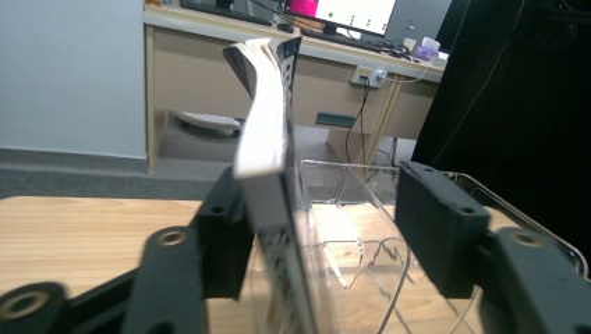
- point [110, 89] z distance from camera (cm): 128.4
